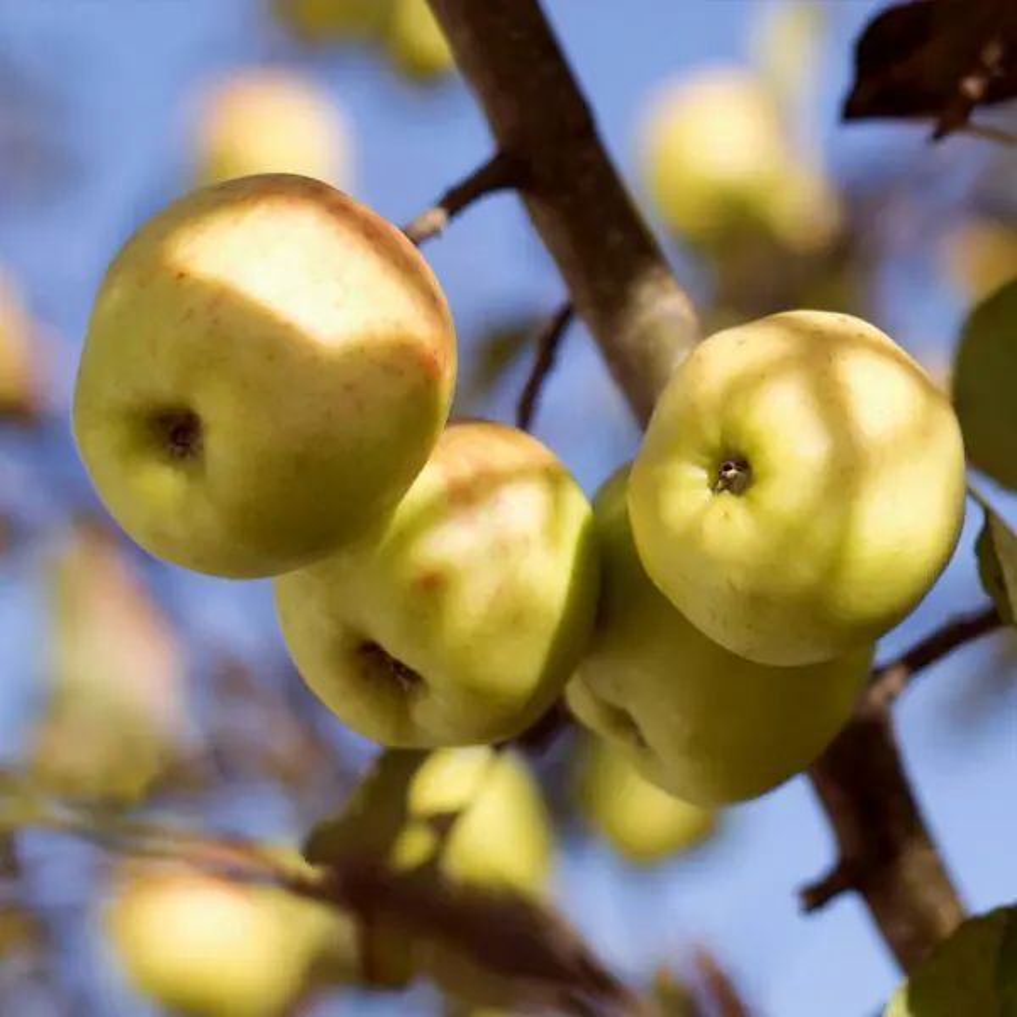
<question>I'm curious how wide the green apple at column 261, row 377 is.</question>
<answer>0.070 m.</answer>
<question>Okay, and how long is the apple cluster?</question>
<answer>0.154 m.</answer>
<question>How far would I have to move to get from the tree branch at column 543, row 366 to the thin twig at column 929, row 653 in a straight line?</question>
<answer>0.100 m.</answer>
